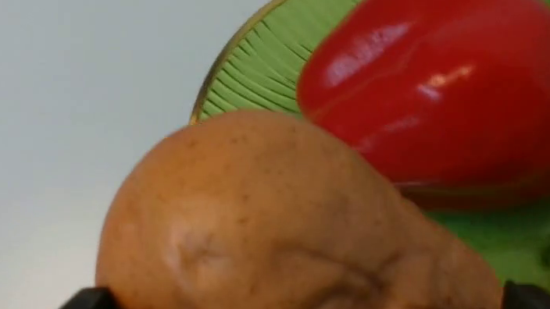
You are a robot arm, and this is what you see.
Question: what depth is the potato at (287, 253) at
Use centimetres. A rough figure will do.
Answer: 10 centimetres, roughly.

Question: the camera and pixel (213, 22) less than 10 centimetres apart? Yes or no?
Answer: No

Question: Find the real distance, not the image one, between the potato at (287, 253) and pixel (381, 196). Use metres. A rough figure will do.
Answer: ~0.02 metres

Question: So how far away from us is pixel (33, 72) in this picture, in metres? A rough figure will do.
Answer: Maybe 0.27 metres.

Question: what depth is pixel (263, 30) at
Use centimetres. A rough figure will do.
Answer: That's 25 centimetres.

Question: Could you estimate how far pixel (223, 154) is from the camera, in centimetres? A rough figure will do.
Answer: Somewhere near 11 centimetres.

